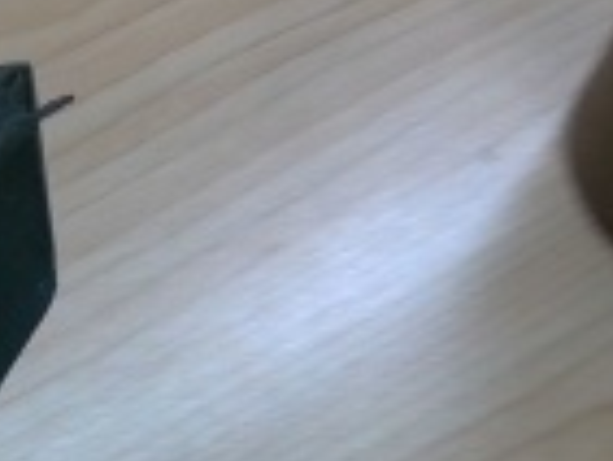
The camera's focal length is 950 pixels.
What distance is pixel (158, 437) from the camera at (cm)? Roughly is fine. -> 15 centimeters.
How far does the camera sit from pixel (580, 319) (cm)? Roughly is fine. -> 17 centimeters.
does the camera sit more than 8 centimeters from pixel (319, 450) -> Yes.
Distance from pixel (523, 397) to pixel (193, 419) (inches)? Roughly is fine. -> 2 inches.
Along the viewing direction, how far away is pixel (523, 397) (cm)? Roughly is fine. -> 16 centimeters.
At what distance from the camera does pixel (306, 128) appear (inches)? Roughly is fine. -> 7 inches.
